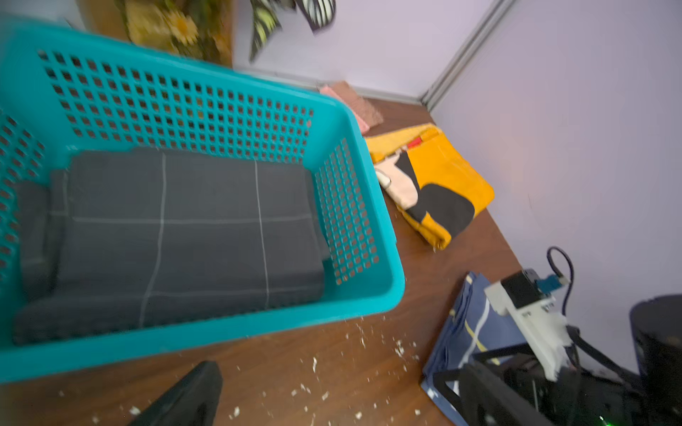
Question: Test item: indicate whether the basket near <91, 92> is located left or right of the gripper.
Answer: left

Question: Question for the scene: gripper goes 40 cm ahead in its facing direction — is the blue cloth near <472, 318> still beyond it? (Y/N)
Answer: N

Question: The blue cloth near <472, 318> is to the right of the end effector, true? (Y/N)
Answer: Y

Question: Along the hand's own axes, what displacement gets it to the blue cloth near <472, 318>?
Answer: 0.207 m right / 0.211 m down / 0.206 m forward

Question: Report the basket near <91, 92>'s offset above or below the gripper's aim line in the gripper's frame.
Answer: 0.087 m up

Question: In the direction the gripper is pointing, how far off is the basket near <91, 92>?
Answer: 0.190 m

